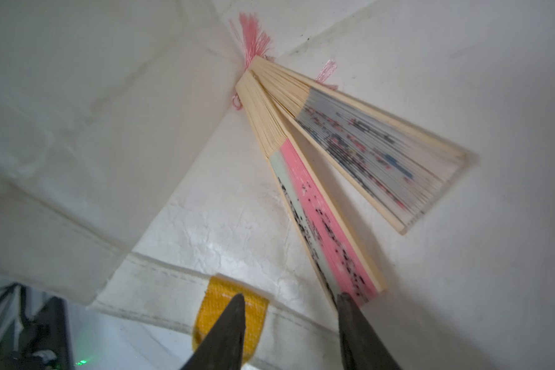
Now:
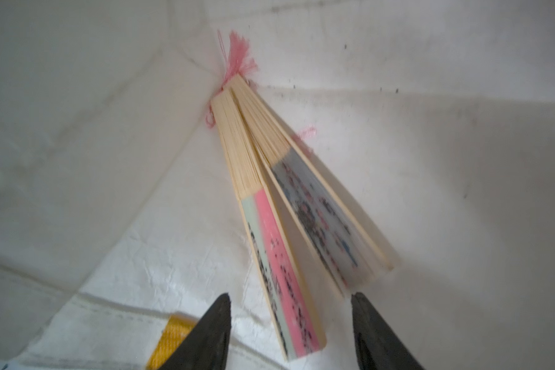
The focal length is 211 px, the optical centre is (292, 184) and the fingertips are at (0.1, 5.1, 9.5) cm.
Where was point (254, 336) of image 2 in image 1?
[301, 299]
